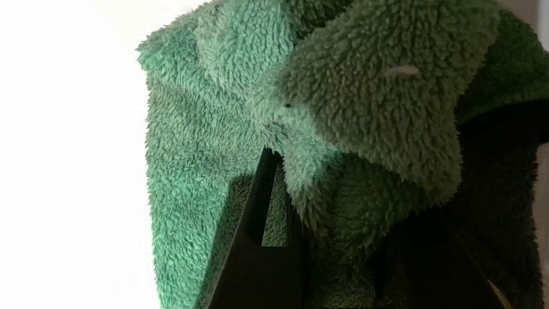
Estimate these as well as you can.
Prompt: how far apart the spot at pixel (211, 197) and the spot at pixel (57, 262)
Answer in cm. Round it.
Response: 8 cm.

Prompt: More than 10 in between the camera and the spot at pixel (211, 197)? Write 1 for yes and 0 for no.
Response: 0

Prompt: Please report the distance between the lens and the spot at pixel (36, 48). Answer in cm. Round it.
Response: 15 cm.

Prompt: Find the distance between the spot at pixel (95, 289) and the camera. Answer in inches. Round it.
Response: 6 in.

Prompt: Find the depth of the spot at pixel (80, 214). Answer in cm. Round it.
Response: 16 cm.

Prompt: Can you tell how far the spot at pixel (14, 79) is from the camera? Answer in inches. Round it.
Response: 6 in.

